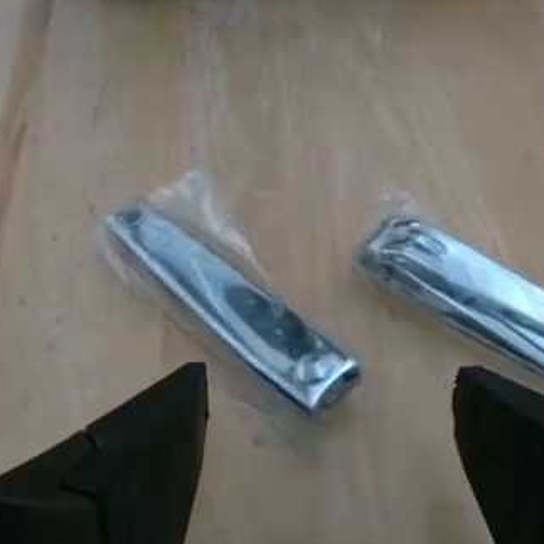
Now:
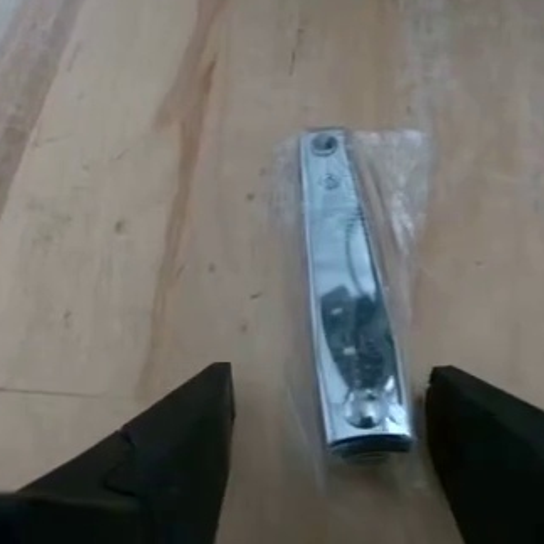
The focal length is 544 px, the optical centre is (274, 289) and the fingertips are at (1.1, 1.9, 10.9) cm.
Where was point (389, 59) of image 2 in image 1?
[178, 107]
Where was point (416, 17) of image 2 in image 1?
[201, 71]
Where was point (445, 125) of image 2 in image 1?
[222, 156]
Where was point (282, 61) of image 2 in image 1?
[85, 117]
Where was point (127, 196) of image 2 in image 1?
out of view
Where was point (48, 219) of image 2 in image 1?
out of view
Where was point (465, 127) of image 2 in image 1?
[239, 155]
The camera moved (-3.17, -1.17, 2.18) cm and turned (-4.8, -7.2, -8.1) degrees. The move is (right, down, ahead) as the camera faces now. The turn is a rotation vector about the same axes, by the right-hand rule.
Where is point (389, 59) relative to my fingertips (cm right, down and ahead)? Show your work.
Match in image 1: (178, 107)
Lens distortion: small
Without the rotation = (178, 107) rotated by (4.8, 7.2, 8.1) degrees = (275, 50)
Disparity in x = 275 - 389 = -114 px
Pixels from centre = 275 - 274 = 1 px
Depth = (focal length * move right - pixels from centre * move ahead) / disparity = (544 * (-3.17) - 1 * 2.18) / (-114) = (-1724.48 - 2.18) / (-114) = -1726.66 / (-114) = 15.1 cm
Right of the camera = (x - centre x) * depth / focal length = (389 - 274) * 15.1 / 544 = 3.2 cm
Down from the camera = (y - centre y) * depth / focal length = (59 - 289) * 15.1 / 544 = -6.4 cm
From the fingertips = (right, down, depth) - fingertips = (3.2, -6.4, 15.1) - (1.1, 1.9, 10.9) = (2.1, -8.3, 4.2) cm
Is that point where the fingertips would close? no
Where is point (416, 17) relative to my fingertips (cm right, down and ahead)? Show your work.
Match in image 1: (201, 71)
Lens distortion: small
Without the rotation = (201, 71) rotated by (4.8, 7.2, 8.1) degrees = (304, 14)
Disparity in x = 304 - 416 = -112 px
Pixels from centre = 304 - 274 = 30 px
Depth = (focal length * move right - pixels from centre * move ahead) / disparity = (544 * (-3.17) - 30 * 2.18) / (-112) = (-1724.48 - 65.4) / (-112) = -1789.88 / (-112) = 16.0 cm
Right of the camera = (x - centre x) * depth / focal length = (416 - 274) * 16.0 / 544 = 4.2 cm
Down from the camera = (y - centre y) * depth / focal length = (17 - 289) * 16.0 / 544 = -8.0 cm
From the fingertips = (right, down, depth) - fingertips = (4.2, -8.0, 16.0) - (1.1, 1.9, 10.9) = (3.1, -9.9, 5.1) cm
Is that point where the fingertips would close? no
